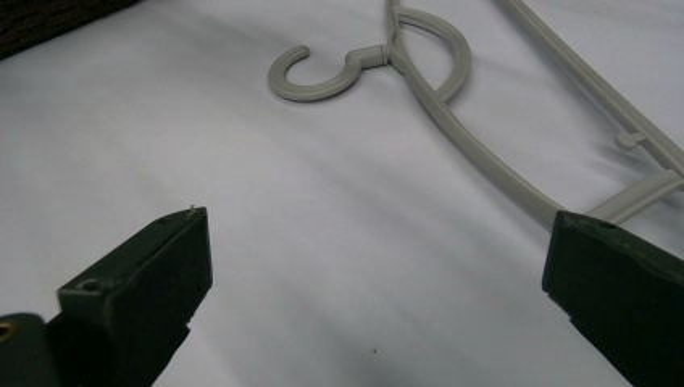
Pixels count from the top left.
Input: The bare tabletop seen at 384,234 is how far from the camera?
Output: Looks like 16 centimeters.
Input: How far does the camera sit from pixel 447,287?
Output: The depth is 14 centimeters.
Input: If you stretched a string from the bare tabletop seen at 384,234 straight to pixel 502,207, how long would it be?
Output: About 6 centimeters apart.
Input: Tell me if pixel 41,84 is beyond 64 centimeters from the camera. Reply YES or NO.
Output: NO
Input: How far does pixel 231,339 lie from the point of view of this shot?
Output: The depth is 14 centimeters.
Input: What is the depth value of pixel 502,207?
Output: 17 centimeters from the camera.
